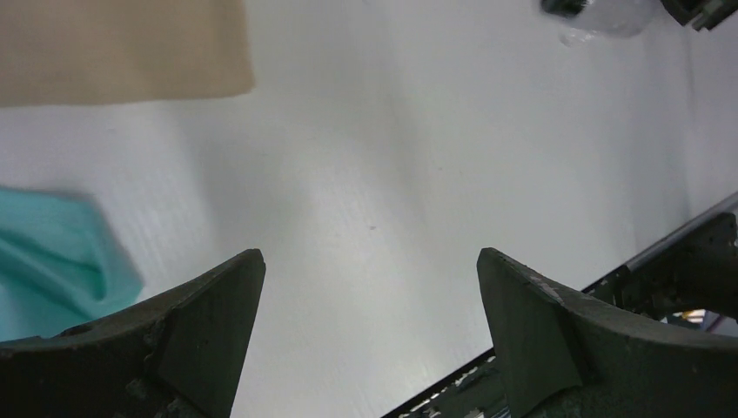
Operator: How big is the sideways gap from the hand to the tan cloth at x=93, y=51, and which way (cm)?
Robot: 13.8 cm left
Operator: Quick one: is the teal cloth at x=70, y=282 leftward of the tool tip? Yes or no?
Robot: yes
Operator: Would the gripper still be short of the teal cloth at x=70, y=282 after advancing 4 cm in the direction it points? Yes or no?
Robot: no
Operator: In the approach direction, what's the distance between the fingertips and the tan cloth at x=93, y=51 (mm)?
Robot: roughly 100 mm
